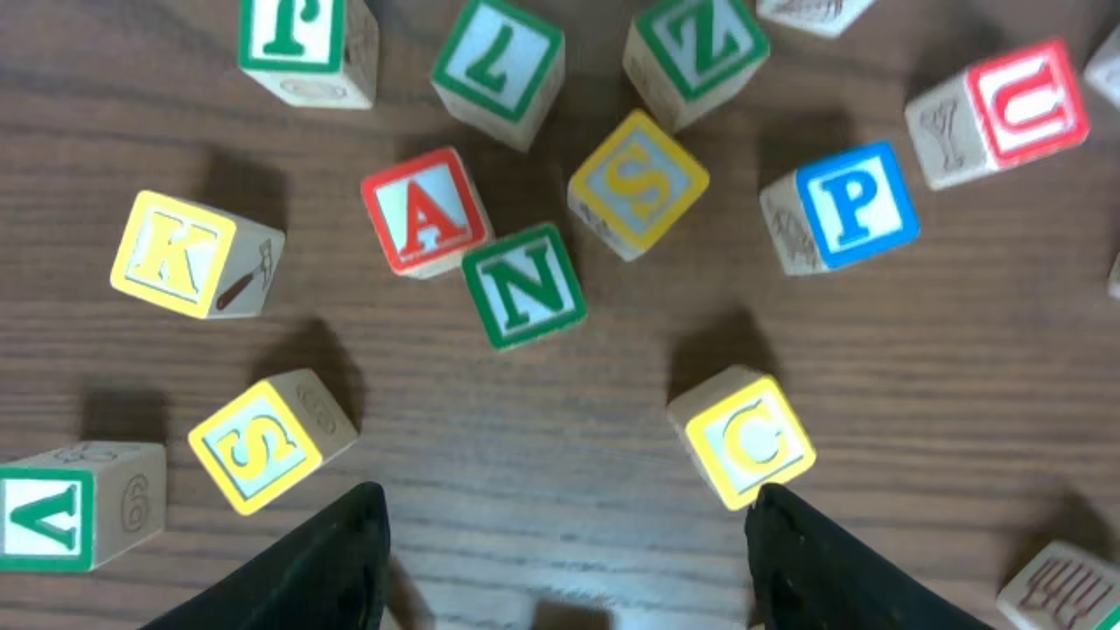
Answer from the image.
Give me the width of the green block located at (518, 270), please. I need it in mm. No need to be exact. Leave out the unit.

30

